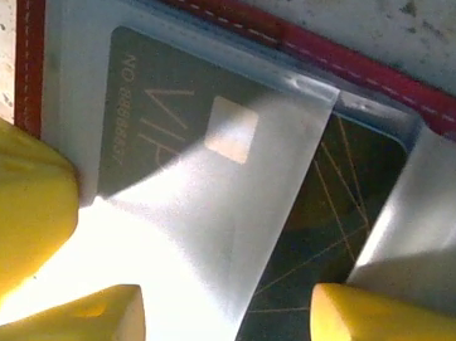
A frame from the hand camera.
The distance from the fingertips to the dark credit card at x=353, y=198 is 3 cm.
